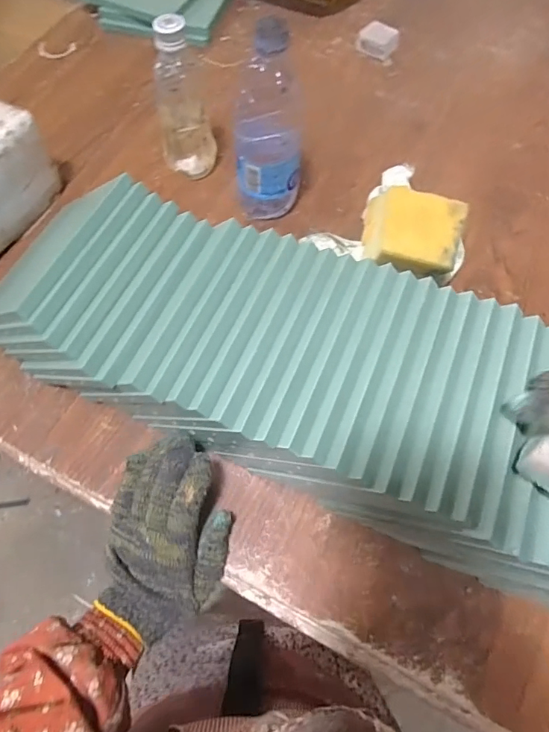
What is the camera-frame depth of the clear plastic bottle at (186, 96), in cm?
50.3
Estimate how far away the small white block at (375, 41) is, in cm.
65.7
